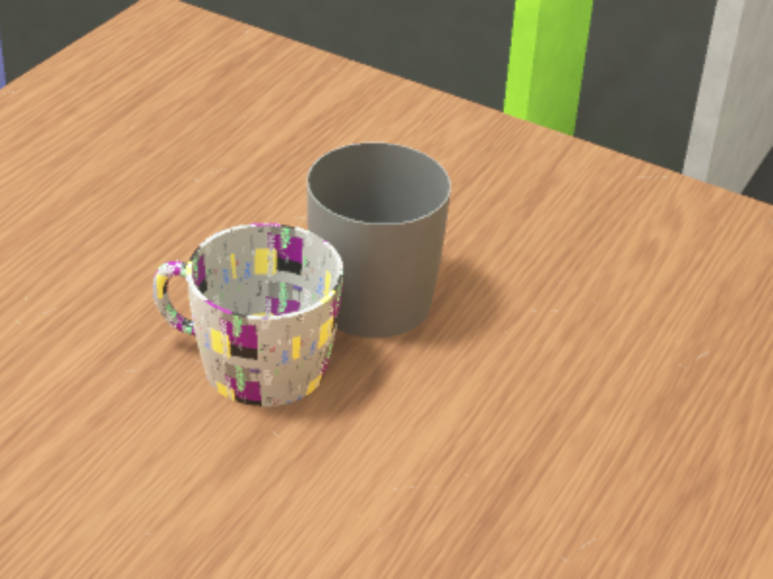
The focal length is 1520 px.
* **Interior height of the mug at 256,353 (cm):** 7.7
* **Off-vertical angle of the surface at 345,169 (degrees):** 2
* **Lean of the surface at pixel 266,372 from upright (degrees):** 7
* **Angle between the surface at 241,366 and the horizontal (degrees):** 83
